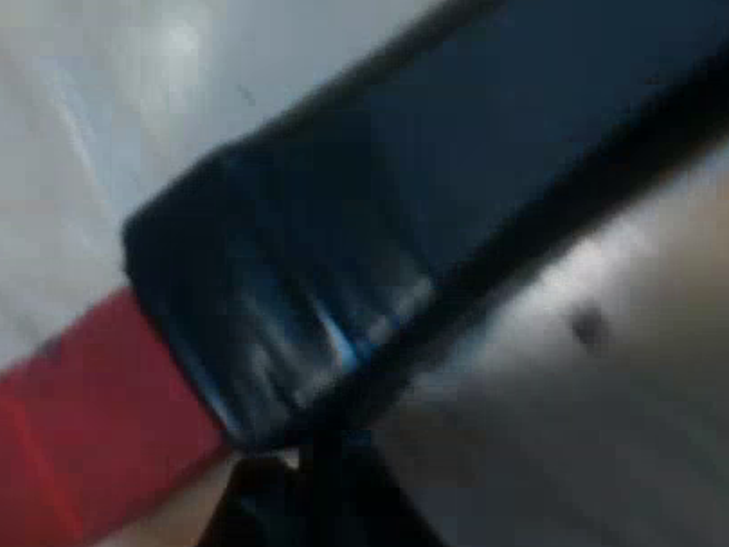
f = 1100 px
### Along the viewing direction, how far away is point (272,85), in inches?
4.9 inches

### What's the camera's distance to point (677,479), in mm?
112 millimetres

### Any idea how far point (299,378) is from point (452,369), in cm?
2.6 centimetres

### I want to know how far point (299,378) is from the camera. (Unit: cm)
10.0 centimetres

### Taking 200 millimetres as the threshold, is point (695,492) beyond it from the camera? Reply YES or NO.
NO

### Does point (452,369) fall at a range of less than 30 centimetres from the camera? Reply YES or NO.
YES

